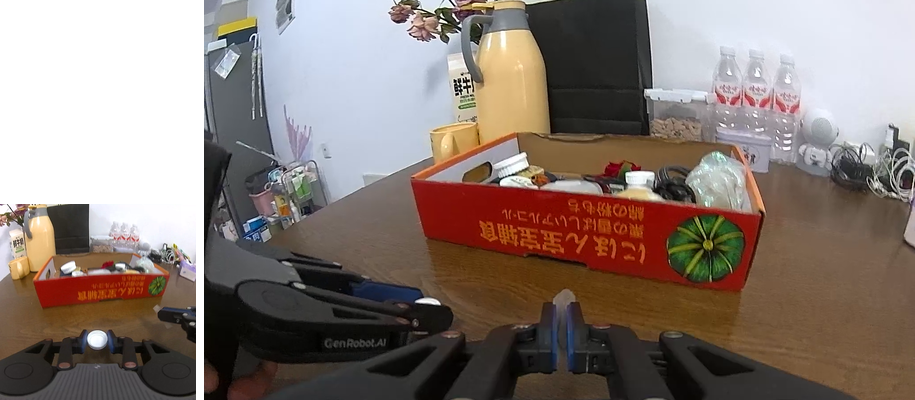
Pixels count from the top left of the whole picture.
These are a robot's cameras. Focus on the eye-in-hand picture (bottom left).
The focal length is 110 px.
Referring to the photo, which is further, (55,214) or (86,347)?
(55,214)

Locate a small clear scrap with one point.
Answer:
(157, 307)

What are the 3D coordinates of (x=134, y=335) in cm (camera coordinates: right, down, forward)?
(6.5, 5.8, 18.3)

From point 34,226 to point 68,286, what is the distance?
0.359 meters

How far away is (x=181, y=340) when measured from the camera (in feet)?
0.543

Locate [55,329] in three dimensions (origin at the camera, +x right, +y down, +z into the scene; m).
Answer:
(-0.076, 0.049, 0.190)

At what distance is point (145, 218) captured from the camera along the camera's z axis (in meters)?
0.552

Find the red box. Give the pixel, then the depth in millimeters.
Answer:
[98, 293], 239 millimeters

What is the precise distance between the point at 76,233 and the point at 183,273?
23.12 inches

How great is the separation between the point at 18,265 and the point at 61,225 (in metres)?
0.302

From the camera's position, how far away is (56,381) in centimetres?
4.3

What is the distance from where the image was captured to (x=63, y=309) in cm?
23.5

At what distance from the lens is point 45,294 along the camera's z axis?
0.704ft

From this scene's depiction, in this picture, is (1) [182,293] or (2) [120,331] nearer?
(2) [120,331]

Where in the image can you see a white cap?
[97,341]

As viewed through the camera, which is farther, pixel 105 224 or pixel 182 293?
pixel 105 224

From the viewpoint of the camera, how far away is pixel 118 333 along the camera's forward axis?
18.6 cm

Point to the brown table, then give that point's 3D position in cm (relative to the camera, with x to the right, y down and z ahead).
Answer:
(15, 309), at (-20.8, 1.8, 22.9)

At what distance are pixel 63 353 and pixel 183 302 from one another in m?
0.345

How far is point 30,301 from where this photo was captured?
0.258 metres

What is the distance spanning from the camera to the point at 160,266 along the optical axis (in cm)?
56.0
